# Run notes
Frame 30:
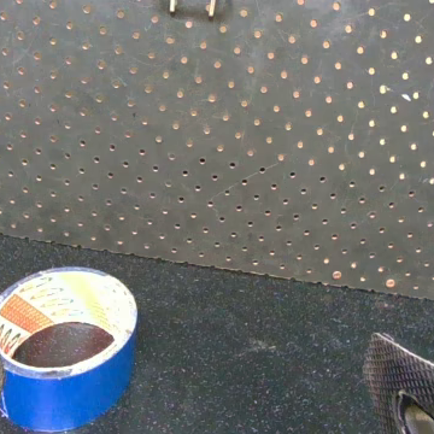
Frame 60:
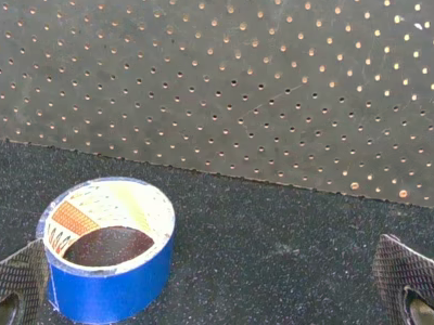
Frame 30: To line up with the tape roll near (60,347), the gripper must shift left.
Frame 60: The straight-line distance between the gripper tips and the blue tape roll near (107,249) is 8.2 inches.
